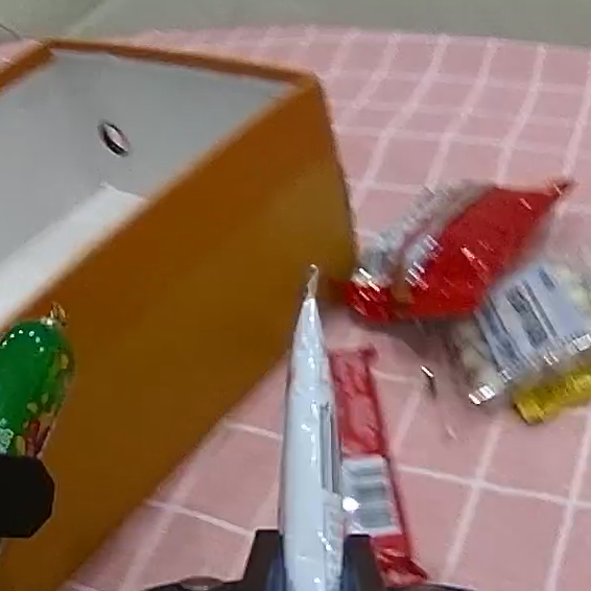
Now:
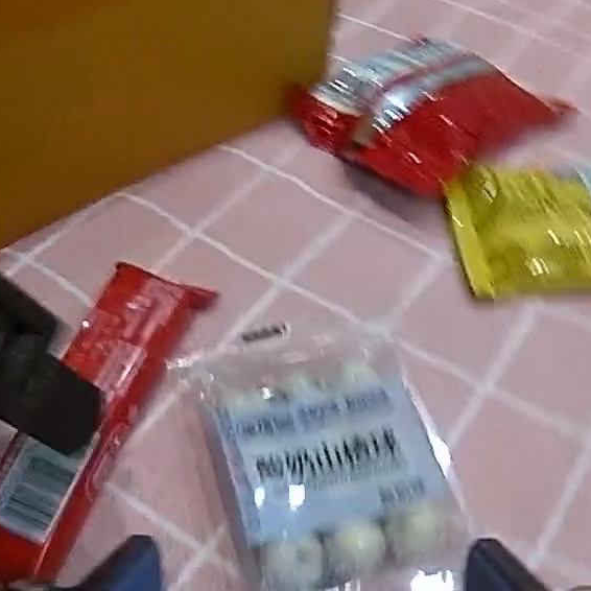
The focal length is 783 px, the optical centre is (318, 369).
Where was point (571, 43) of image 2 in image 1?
[549, 137]
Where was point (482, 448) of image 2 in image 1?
[584, 556]
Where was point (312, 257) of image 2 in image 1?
[402, 435]
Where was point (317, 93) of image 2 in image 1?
[357, 277]
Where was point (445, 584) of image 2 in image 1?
out of view
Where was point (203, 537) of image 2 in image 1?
out of view
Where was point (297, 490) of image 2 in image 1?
out of view
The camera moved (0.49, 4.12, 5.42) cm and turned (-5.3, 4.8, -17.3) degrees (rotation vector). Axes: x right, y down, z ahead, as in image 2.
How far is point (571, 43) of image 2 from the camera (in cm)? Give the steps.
Same point in image 1: (549, 137)
Lens distortion: too large to triangulate
Depth ≈ 38.4 cm
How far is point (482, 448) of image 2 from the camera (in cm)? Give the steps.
Same point in image 1: (584, 556)
Lens distortion: too large to triangulate
Depth ≈ 22.4 cm
